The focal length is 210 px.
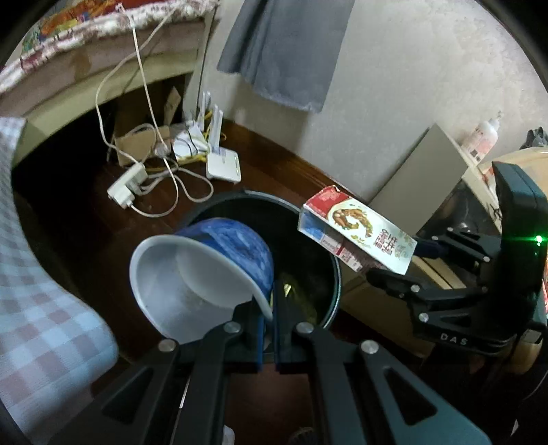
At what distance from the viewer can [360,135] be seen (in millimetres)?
534

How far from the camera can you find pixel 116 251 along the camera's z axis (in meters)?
0.43

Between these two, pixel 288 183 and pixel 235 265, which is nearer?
pixel 235 265

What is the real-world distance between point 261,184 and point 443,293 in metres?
0.63

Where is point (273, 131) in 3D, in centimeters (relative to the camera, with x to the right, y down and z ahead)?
(1.9, -35.9, 68.4)

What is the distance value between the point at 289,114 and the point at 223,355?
0.70 meters

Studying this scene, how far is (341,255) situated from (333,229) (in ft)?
0.09

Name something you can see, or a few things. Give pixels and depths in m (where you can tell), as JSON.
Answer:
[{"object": "carton", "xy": [356, 233], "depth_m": 0.167}, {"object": "blue paper cup", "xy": [206, 274], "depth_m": 0.140}, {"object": "black round trash bin", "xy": [327, 257]}, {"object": "power strip", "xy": [127, 185], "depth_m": 0.488}, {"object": "checked cloth", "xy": [38, 308]}, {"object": "grey curtain", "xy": [284, 51]}]

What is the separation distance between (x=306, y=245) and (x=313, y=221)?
0.575 feet

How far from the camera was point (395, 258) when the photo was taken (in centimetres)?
15.3

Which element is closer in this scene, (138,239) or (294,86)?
(294,86)

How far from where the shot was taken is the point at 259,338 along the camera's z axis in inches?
2.96

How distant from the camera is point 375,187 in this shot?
0.62 m

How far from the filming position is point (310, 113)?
567 millimetres

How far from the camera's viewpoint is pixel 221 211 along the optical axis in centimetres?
32.0

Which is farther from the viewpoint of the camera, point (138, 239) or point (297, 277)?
point (138, 239)

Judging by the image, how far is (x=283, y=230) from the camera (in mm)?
372

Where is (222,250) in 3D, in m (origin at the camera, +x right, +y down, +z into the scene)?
(-0.020, 0.008, 0.091)
